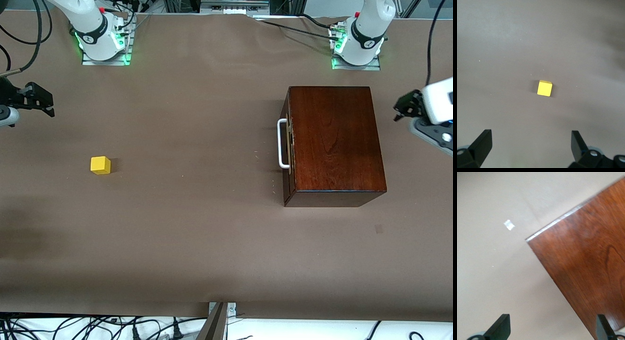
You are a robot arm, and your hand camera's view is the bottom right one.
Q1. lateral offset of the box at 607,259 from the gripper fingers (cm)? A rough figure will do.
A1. right 12 cm

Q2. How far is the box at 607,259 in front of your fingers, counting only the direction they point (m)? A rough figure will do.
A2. 0.19 m

